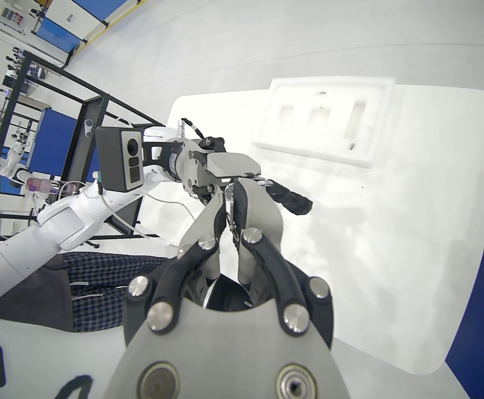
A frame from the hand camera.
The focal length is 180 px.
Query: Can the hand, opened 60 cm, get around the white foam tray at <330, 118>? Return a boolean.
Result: true
